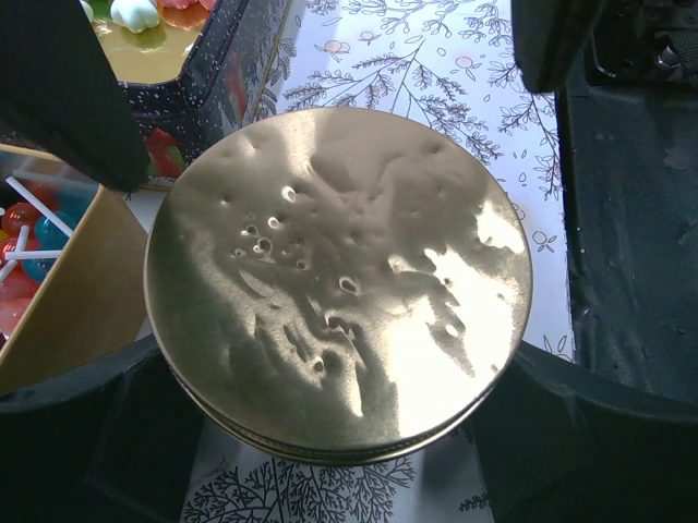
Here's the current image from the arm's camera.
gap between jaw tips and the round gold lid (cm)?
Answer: 6.4 cm
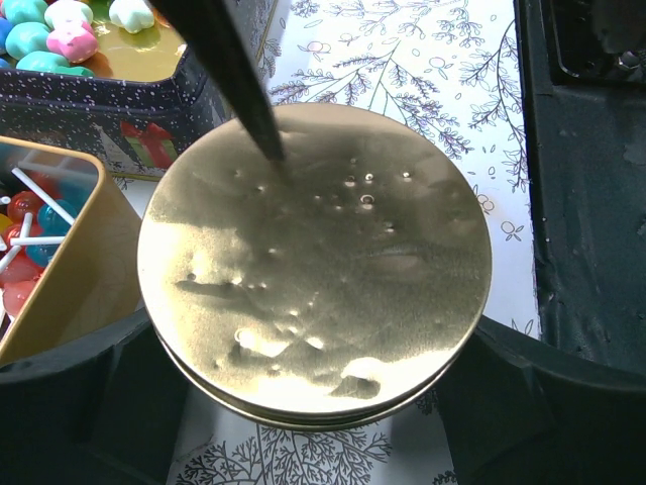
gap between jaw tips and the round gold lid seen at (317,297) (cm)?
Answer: 6.7 cm
